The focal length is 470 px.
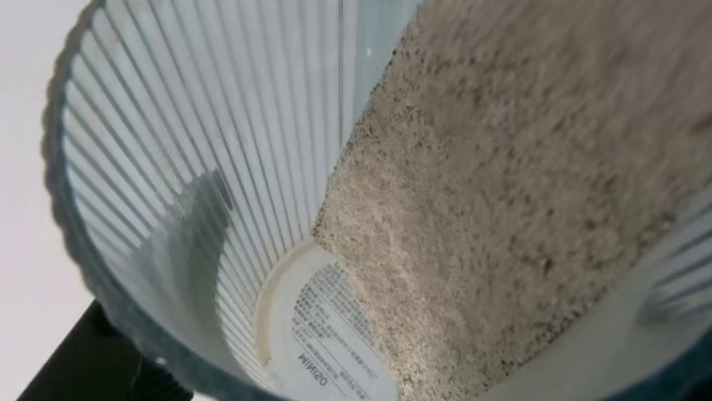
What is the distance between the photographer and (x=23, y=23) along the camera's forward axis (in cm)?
22.7

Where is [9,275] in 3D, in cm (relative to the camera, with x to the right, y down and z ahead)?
(-19.7, 4.2, 25.0)

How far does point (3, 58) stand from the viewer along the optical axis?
0.229m

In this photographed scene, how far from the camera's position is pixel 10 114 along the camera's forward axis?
0.772 ft

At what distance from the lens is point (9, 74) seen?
0.231m

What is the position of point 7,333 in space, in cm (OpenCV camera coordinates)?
(-20.2, 7.7, 25.5)

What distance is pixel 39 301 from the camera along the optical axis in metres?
0.255

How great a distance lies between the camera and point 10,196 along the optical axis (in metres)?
0.244

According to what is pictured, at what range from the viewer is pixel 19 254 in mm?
249

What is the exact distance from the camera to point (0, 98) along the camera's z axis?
0.233m

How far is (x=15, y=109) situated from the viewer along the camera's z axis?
235 millimetres
